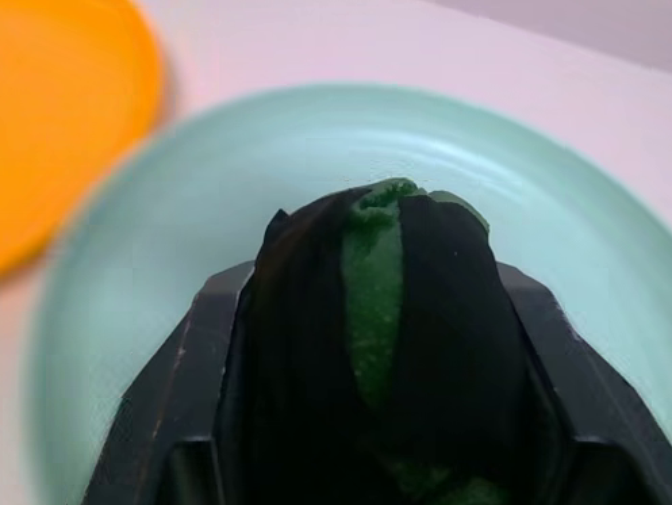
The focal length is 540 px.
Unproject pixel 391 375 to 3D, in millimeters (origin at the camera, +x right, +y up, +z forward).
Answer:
(6, -14, 61)

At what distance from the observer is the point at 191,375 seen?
0.064 meters

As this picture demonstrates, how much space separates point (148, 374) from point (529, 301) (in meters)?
0.052

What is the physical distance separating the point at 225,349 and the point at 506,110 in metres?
0.214

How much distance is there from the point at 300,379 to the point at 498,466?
0.025m

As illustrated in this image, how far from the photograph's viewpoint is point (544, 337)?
70mm

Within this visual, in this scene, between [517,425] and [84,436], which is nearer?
[517,425]

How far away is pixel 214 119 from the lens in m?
0.189

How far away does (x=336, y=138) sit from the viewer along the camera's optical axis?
0.668ft

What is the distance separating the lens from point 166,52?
9.06 inches

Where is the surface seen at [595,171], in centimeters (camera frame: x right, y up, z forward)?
(9.5, 3.0, 20.1)

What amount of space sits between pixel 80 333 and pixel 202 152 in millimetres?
75

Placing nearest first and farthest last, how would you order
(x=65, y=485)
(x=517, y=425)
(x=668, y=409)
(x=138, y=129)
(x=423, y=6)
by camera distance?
(x=517, y=425), (x=65, y=485), (x=668, y=409), (x=138, y=129), (x=423, y=6)

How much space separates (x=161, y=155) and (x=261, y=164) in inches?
1.37

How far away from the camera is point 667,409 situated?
0.515ft

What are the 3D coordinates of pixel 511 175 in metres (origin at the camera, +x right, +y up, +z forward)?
(0.066, 0.029, 0.206)

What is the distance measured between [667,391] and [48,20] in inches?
10.65

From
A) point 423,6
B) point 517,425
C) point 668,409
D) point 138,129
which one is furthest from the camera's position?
point 423,6

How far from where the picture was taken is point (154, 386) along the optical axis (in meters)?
0.063

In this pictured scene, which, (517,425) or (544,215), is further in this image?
(544,215)

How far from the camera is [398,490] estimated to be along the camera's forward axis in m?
0.061

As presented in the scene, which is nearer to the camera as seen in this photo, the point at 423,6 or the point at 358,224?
the point at 358,224

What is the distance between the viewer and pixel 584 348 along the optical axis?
70 mm
